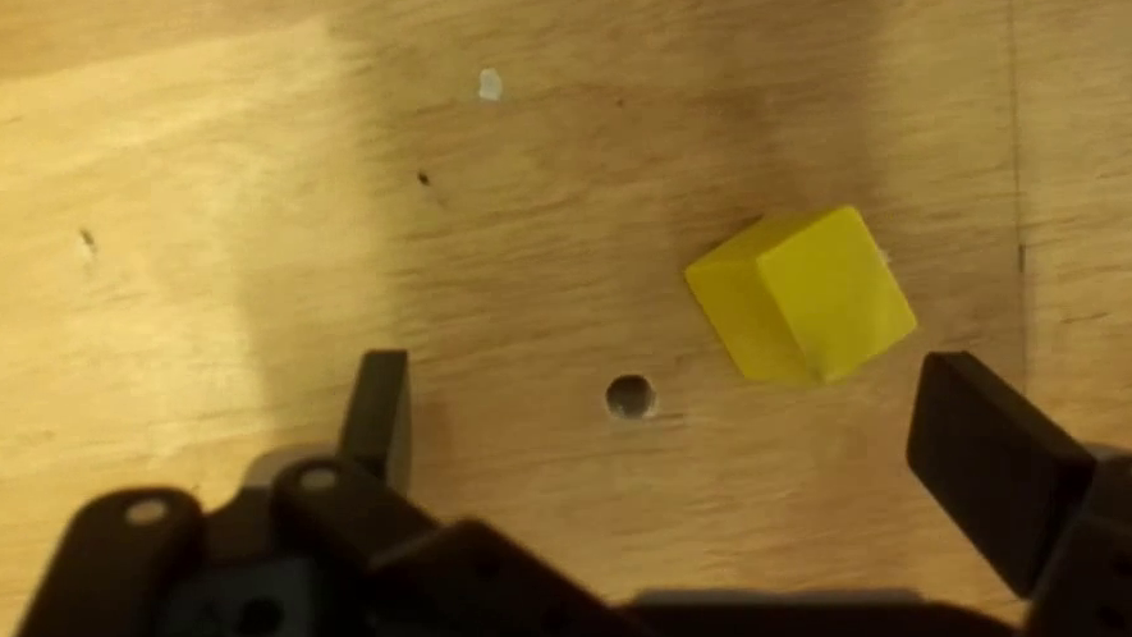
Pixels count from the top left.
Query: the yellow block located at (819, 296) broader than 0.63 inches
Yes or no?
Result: Yes.
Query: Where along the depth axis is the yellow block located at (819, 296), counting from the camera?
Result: 7 inches.
